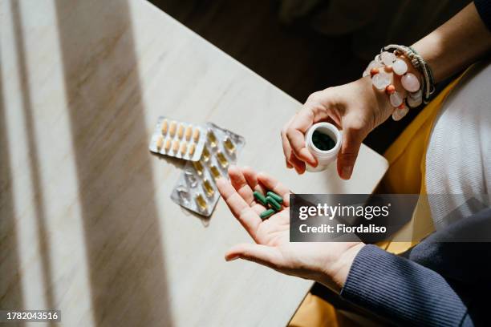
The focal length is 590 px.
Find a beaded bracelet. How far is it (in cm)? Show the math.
Pixel: (405, 78)
Opposite edges: (381, 50), (419, 105)
Apparent size = √((419 - 381)² + (105 - 50)²) = 67 px
Real size ≈ 8.1 cm
Distance = focal length · real size / apparent size = 590 · 8.1 / 67 = 71.3 cm
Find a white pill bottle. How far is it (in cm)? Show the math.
Pixel: (319, 152)
Opposite edges: (318, 171), (327, 123)
Apparent size = √((327 - 318)² + (171 - 123)²) = 49 px
Real size ≈ 5.7 cm
Distance = focal length · real size / apparent size = 590 · 5.7 / 49 = 68.6 cm
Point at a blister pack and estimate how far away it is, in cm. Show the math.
Pixel: (208, 171)
Opposite edges: (187, 208), (229, 131)
Apparent size = √((229 - 187)² + (208 - 131)²) = 88 px
Real size ≈ 11.4 cm
Distance = focal length · real size / apparent size = 590 · 11.4 / 88 = 76.4 cm
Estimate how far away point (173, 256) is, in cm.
71.9
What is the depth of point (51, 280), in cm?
70.9
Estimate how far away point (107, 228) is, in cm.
72.6
